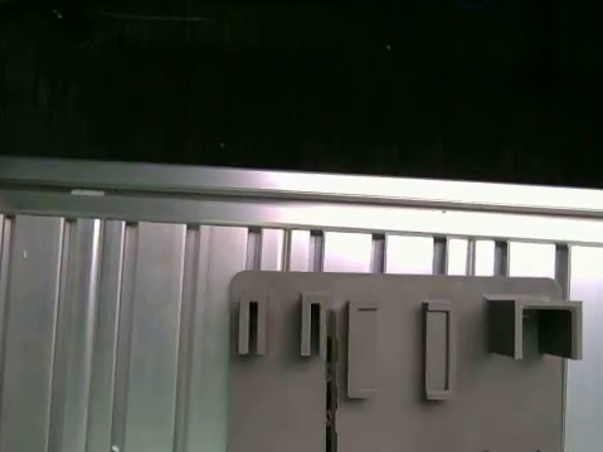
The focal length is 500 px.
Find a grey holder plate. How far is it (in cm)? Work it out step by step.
Pixel: (450, 367)
Opposite edges: (229, 407), (561, 415)
Size in the image = √((561 − 229)² + (415 − 407)²) = 332 px
True size ≈ 20.7 cm
Distance from the camera = focal length × true size ÷ size in the image = 500 × 20.7 ÷ 332 = 31.2 cm
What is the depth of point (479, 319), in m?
0.311
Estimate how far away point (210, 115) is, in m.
1.107
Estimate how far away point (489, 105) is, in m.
1.124
